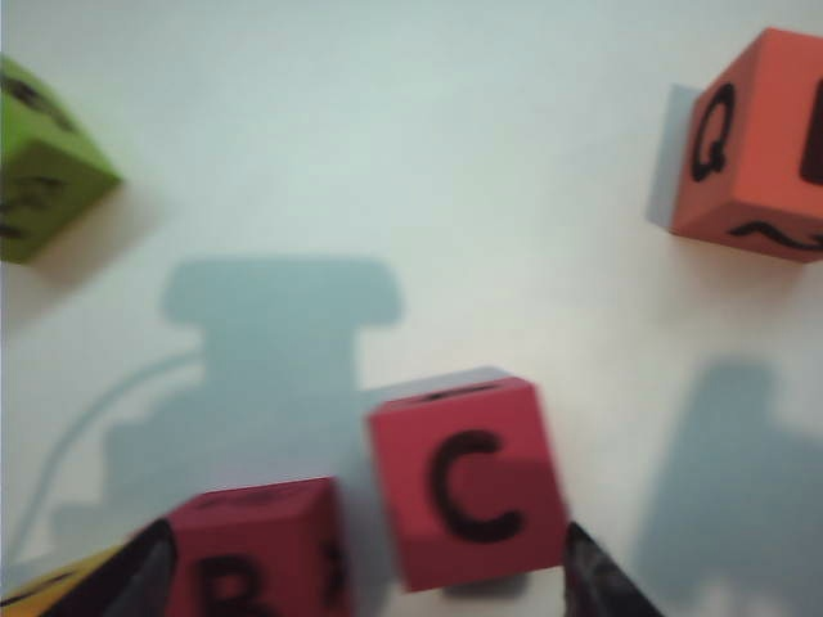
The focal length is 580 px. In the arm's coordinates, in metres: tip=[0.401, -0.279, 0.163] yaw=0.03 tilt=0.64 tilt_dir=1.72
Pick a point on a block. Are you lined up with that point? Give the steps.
Block: pixel (464, 465)
Spot straight below the gripper: (412, 476)
Gap right in the picture: about 0.015 m
Gap up in the picture: about 0.004 m
Picture right, in the arm's axes = (cos(yaw), sin(yaw)) = (cos(0.03), sin(0.03)) = (1.000, 0.030)
Picture up, in the arm's axes = (-sin(yaw), cos(yaw)) = (-0.030, 1.000)
Move = gap right * picture right + gap up * picture up = 0.015 * (1.000, 0.030) + 0.004 * (-0.030, 1.000) = (0.015, 0.004) m
Goal = tip + move = (0.401, -0.279) + (0.015, 0.004) = (0.416, -0.275) m
Distance to move = sqrt(0.015^2 + 0.004^2) = 0.016 m
Lined up (within 0.02 m)? 0.016 < 0.02, so yes
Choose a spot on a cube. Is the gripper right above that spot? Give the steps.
Cube: pixel (259, 546)
Spot straight below the gripper: (412, 476)
Gap right in the picture: about -0.044 m
Gap up in the picture: about -0.021 m
Picture right, in the arm's axes = (cos(yaw), sin(yaw)) = (cos(0.03), sin(0.03)) = (1.000, 0.030)
Picture up, in the arm's axes = (-sin(yaw), cos(yaw)) = (-0.030, 1.000)
Move = gap right * picture right + gap up * picture up = -0.044 * (1.000, 0.030) + (-0.021) * (-0.030, 1.000) = (-0.043, -0.022) m
Goal = tip + move = (0.401, -0.279) + (-0.043, -0.022) = (0.358, -0.301) m
Distance to move = sqrt((-0.043)^2 + (-0.022)^2) = 0.048 m
Lined up (within 0.02 m)? 0.048 >= 0.02, so no
